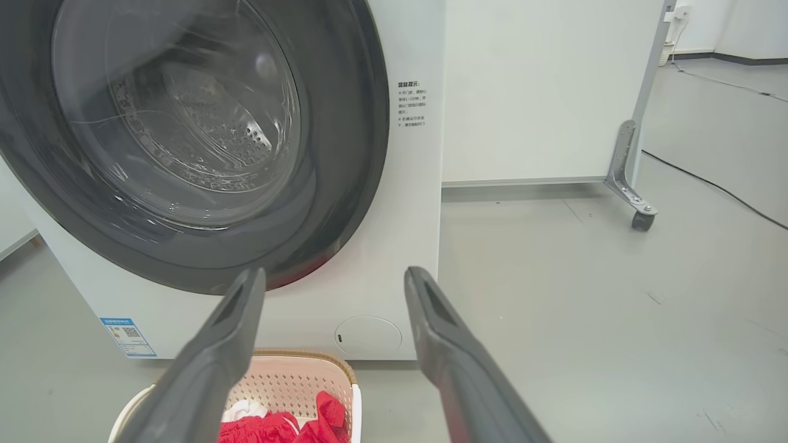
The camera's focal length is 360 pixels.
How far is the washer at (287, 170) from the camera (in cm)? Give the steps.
Actual size ≈ 53.7 cm
Edge pixels: (11, 170), (440, 170)
Size in pixels = 440 − 11 = 429 px
Depth = focal length × actual size / size in pixels = 360 × 53.7 / 429 = 45.1 cm
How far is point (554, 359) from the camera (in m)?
0.634
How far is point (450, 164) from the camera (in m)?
1.032
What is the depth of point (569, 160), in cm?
100.1
